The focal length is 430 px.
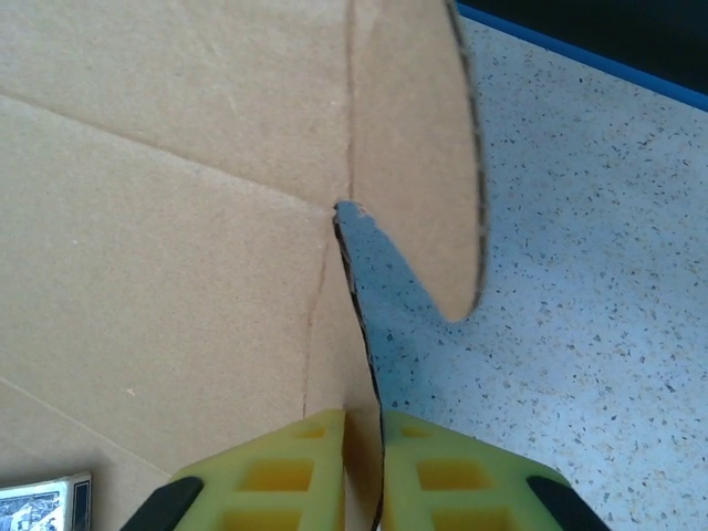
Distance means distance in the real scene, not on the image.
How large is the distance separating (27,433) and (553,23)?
1.368ft

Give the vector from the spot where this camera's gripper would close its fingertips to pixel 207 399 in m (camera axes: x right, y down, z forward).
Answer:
(-0.074, 0.029, 0.118)

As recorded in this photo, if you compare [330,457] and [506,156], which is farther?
[506,156]

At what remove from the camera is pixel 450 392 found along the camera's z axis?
234 mm

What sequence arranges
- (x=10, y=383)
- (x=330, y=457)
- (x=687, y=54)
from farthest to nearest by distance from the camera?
(x=687, y=54) → (x=10, y=383) → (x=330, y=457)

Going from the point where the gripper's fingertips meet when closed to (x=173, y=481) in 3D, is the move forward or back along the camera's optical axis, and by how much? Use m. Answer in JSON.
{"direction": "back", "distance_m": 0.030}

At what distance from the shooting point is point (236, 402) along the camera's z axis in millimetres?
207

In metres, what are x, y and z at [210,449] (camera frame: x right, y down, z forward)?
(-0.074, 0.091, 0.219)

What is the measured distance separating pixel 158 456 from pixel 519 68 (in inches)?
12.63

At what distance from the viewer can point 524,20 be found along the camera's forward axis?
29.7 centimetres

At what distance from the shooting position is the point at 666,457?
21.1cm

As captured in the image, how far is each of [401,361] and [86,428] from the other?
17.8 centimetres

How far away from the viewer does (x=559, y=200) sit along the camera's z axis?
0.26 meters

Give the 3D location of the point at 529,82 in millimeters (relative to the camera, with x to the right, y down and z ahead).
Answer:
(113, -122, 281)

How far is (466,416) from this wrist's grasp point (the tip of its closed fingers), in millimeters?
154

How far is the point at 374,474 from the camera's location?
0.259 feet

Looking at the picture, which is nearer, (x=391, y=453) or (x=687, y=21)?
(x=391, y=453)

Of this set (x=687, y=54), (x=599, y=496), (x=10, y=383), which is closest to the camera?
(x=599, y=496)

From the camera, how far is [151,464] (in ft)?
0.76

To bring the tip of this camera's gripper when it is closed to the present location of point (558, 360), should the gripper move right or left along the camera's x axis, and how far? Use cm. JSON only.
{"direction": "right", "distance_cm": 10.7}

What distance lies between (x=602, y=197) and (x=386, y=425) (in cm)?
23.2

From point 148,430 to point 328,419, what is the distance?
0.605 feet

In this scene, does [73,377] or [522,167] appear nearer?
[73,377]

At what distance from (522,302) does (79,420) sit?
254mm

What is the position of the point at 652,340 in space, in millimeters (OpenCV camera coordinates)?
(157, 37, 227)

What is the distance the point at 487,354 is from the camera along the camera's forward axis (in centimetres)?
23.6

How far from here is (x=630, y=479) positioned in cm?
21.0
